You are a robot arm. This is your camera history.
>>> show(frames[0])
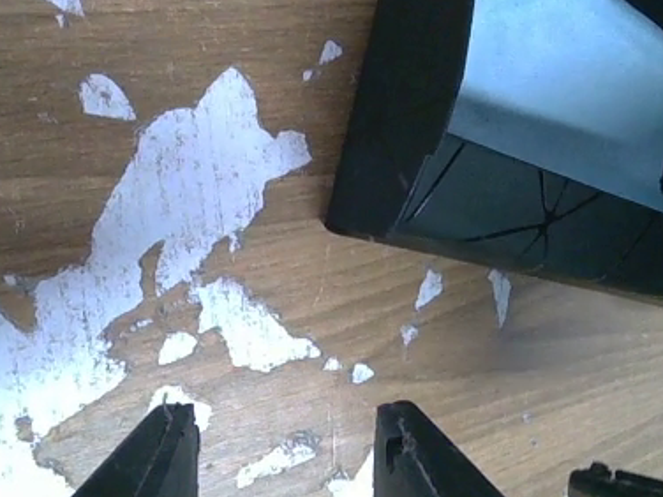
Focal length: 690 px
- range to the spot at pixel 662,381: 22 cm.
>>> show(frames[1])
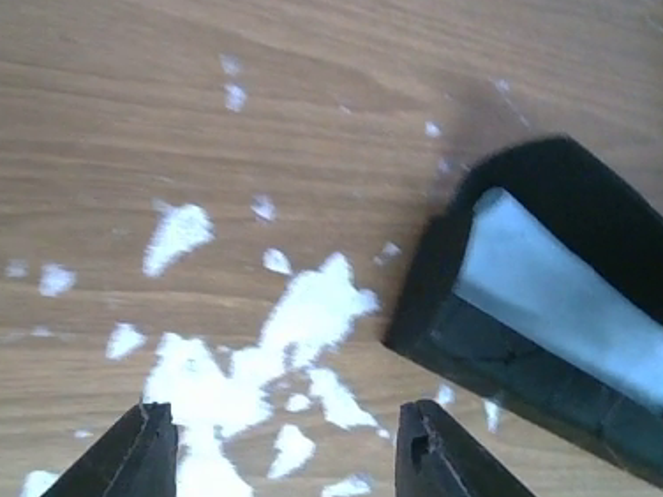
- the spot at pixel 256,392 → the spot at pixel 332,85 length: 11 cm.
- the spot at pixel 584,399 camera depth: 26 cm.
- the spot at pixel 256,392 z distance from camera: 23 cm.
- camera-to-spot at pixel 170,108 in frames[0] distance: 12 cm.
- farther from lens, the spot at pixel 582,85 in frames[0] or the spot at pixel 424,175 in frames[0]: The spot at pixel 582,85 in frames[0].
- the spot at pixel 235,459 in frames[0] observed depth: 14 cm.
